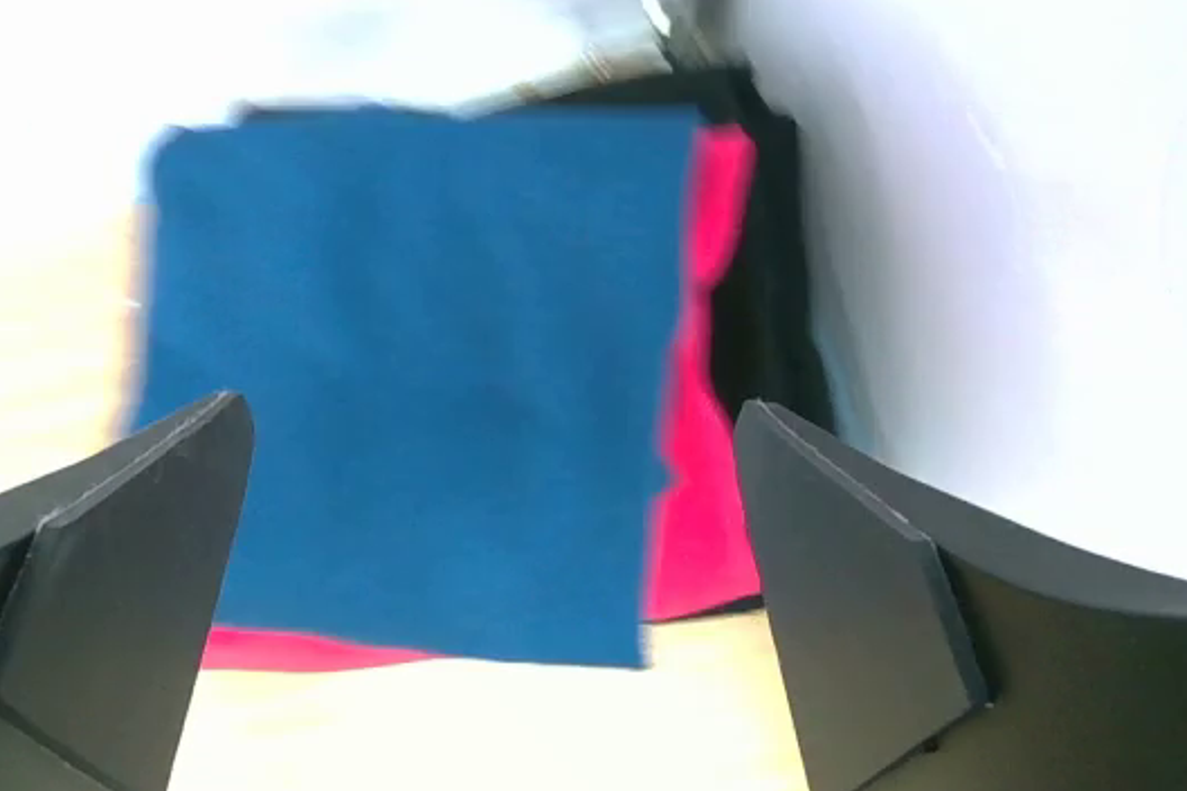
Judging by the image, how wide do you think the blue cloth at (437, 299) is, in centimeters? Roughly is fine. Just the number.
20

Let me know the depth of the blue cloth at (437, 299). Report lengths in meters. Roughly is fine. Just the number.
0.34

